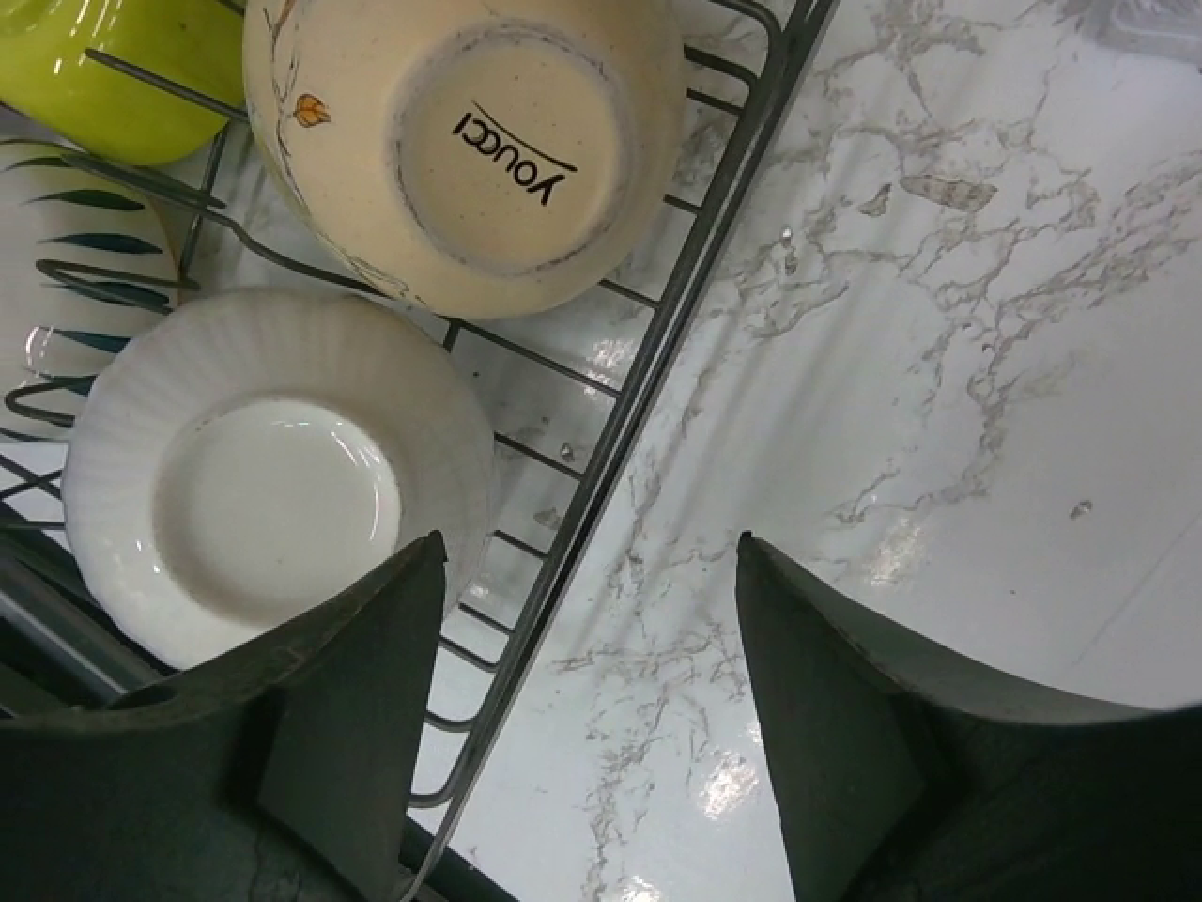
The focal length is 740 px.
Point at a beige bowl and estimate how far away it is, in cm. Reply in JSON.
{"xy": [477, 149], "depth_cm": 14.3}
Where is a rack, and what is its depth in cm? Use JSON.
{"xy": [61, 611], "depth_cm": 33.5}
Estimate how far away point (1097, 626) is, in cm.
22.6
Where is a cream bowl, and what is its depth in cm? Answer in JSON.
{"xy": [277, 436], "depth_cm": 16.4}
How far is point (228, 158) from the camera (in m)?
0.266
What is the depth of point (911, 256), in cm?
22.7
